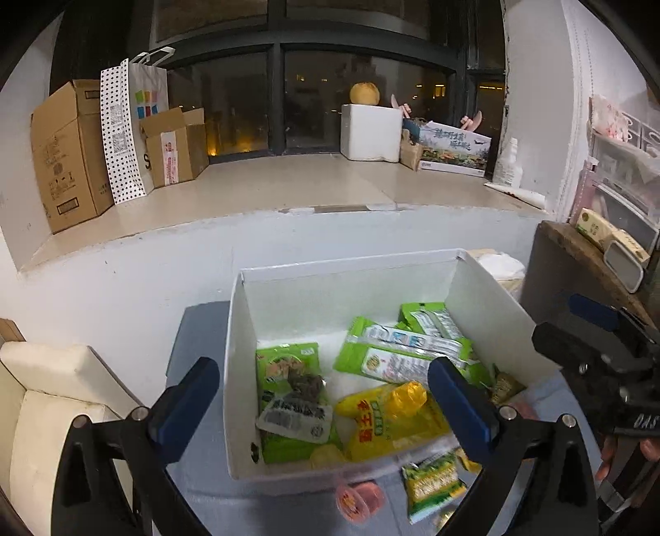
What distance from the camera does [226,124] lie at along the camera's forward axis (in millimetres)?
698

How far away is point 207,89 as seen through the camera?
23.56 inches

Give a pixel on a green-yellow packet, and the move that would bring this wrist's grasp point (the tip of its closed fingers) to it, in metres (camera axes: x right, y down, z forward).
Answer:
[431,483], offset (0.097, 0.146, 0.033)

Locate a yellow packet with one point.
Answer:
[392,421]

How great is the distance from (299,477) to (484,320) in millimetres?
276

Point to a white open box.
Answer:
(239, 363)

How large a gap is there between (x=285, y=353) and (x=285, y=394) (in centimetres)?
6.4

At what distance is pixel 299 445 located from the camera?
20.9cm

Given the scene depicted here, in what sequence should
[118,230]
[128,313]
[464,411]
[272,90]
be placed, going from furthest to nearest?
1. [272,90]
2. [128,313]
3. [118,230]
4. [464,411]

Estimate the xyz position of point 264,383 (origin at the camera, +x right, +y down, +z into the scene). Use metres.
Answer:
(-0.069, 0.110, 0.265)

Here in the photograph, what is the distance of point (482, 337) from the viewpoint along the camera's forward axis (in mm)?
276

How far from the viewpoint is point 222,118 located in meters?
0.681

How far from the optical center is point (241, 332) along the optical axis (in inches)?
9.21

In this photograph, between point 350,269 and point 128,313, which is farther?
point 128,313

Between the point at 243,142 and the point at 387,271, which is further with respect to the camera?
the point at 243,142

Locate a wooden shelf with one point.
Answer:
(578, 252)

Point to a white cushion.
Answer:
[50, 389]

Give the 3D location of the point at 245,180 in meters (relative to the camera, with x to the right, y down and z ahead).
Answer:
(-0.184, -0.242, 0.529)

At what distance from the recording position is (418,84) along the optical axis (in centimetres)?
70.6

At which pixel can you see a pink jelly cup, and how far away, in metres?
(357,499), 0.159 metres

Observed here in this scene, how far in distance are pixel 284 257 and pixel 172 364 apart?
246 mm

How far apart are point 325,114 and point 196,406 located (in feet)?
3.066

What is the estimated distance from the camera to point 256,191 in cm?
45.2
